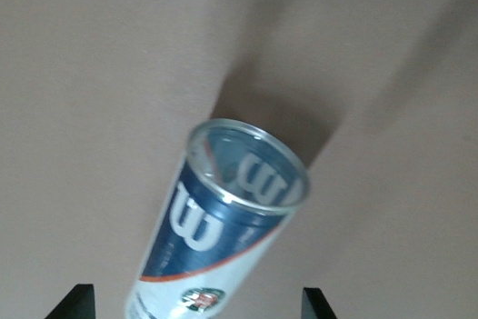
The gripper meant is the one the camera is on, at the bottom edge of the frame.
Q: is the gripper right of the can at column 241, row 184
True or false?
A: false
Q: With 10 cm more along my pointing direction, would I still be short of the can at column 241, row 184? True or false?
A: false
